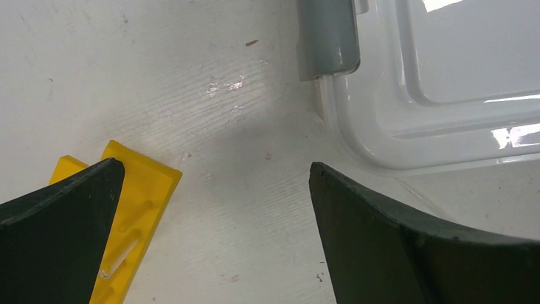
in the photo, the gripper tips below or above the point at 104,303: above
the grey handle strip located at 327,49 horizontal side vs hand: right
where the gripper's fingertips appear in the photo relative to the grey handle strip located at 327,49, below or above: below
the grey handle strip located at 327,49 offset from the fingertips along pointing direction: 0.045 metres
